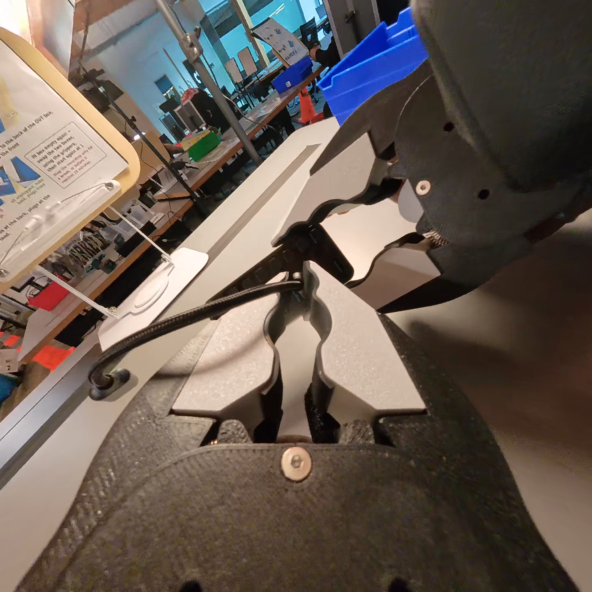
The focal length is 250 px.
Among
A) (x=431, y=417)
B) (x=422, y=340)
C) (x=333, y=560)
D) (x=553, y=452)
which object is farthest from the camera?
(x=422, y=340)

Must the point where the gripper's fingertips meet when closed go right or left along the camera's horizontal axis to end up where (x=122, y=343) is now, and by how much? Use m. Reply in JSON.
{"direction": "left", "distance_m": 0.056}

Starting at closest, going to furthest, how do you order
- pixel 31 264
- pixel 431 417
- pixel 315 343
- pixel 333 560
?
pixel 333 560 → pixel 431 417 → pixel 315 343 → pixel 31 264

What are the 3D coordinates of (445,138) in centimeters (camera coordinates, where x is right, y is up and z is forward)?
(6.0, 6.4, 10.0)

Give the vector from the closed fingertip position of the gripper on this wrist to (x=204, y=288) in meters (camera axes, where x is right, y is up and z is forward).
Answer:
(-0.139, -0.005, 0.225)

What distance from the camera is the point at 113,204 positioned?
4.836ft

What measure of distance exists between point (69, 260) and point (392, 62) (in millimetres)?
2278

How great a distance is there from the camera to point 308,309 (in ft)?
0.55

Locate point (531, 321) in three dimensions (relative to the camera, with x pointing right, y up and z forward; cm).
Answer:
(14.2, -1.6, 15.0)

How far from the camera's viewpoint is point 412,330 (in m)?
0.18

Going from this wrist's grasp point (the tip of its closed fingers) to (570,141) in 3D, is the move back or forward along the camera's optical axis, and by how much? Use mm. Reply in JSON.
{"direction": "back", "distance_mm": 115}

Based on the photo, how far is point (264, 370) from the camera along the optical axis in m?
0.07

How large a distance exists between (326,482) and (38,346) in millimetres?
1797

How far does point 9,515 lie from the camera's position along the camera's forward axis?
10.72 inches

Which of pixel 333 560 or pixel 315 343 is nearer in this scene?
pixel 333 560

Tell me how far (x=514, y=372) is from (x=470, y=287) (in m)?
0.07

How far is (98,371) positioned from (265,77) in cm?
551.5

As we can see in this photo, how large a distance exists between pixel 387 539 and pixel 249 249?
373mm

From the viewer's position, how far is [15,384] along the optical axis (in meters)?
3.07

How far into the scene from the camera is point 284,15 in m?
4.99

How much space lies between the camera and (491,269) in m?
0.11

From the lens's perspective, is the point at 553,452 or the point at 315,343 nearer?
the point at 553,452

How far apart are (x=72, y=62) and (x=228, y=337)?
679.8 cm

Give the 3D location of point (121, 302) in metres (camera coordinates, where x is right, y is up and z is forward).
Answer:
(-1.087, -0.037, 1.543)

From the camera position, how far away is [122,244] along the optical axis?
142.4cm

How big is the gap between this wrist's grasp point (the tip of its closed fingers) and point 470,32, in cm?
12.1

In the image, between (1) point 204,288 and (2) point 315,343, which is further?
(1) point 204,288
